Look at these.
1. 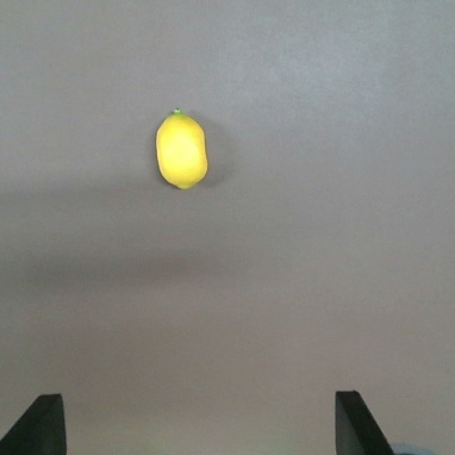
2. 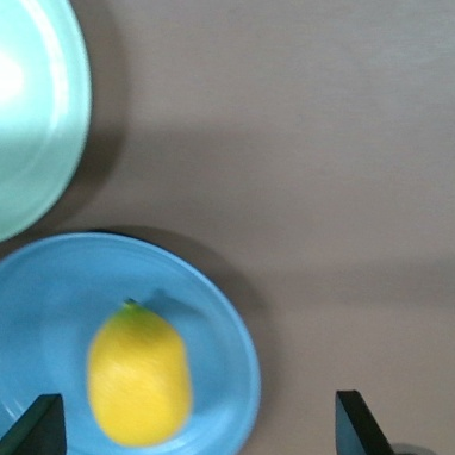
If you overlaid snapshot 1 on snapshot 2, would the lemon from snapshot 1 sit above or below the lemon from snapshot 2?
above
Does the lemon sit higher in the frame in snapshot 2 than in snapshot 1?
no
